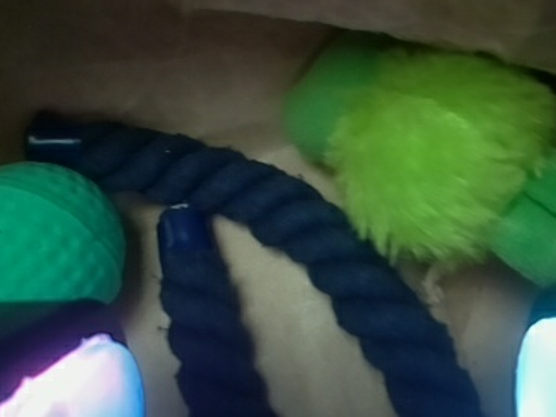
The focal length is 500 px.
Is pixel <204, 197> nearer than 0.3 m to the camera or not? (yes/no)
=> Yes
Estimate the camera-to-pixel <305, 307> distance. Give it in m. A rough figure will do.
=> About 0.12 m
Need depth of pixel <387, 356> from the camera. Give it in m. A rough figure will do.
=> About 0.10 m
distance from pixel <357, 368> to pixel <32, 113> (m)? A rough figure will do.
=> About 0.10 m
